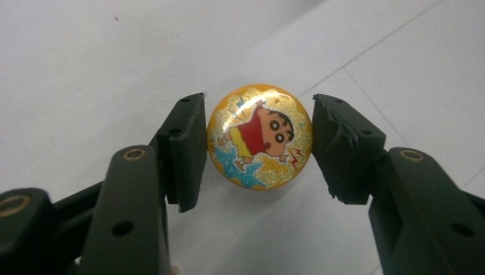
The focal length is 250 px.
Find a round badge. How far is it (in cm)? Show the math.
Position in the image: (260, 134)
Edge pixels: (207, 137), (311, 137)
Size in the image = 311 - 207 = 104 px
Real size ≈ 4.1 cm
Depth = focal length · real size / size in the image = 250 · 4.1 / 104 = 9.9 cm
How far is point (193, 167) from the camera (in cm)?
8.6
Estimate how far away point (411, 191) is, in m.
0.061
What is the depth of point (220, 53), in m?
0.142
